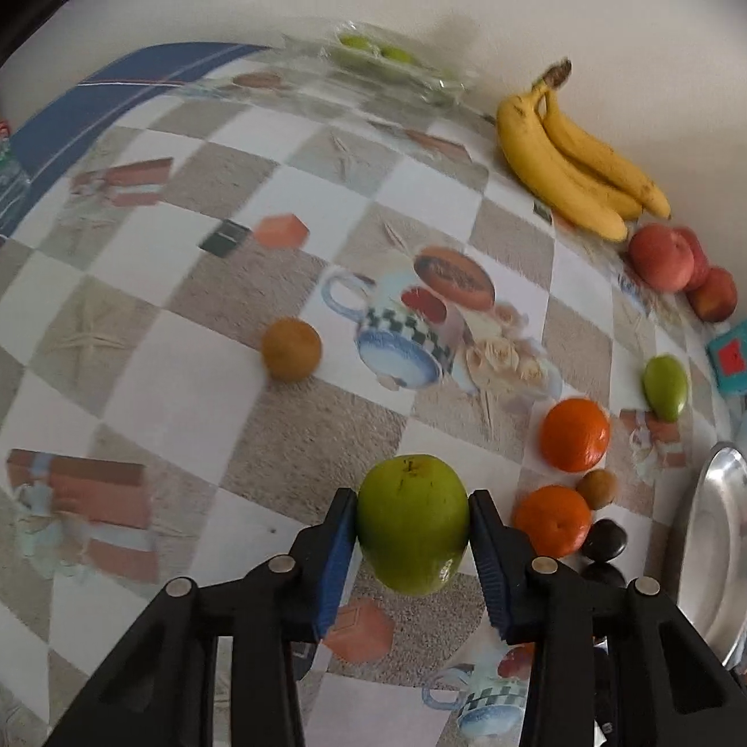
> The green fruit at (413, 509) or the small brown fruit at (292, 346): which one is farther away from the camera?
The small brown fruit.
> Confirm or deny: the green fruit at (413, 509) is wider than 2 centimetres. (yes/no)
Yes.
